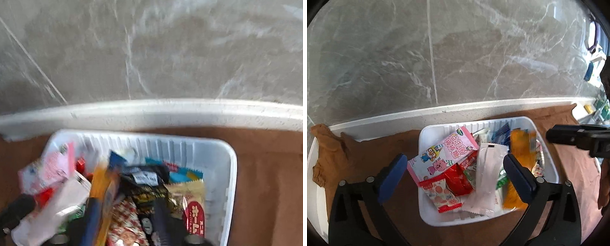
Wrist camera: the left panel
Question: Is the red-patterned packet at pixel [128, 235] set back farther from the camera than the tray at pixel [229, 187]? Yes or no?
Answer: No.

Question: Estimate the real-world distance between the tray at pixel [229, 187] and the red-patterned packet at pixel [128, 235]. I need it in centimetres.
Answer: ~11.2 cm

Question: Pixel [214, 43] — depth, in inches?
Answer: That's 6.3 in.

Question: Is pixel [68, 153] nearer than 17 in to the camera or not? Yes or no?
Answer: Yes.

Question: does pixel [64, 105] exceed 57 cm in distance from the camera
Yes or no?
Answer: No.

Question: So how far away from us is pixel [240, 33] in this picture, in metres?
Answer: The depth is 0.145 m.

